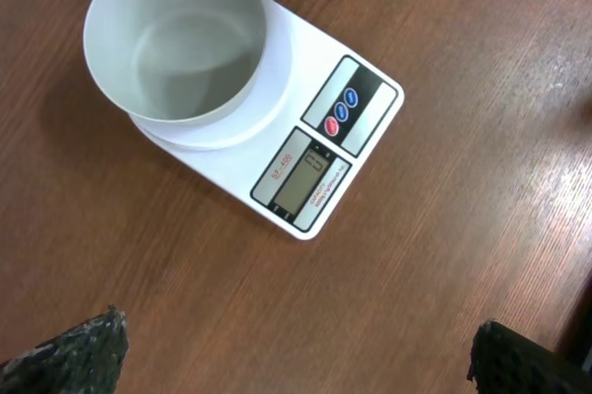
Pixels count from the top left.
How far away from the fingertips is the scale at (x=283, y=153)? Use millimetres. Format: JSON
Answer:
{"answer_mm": 216}
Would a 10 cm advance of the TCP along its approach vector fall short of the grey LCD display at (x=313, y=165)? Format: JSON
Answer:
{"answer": true}
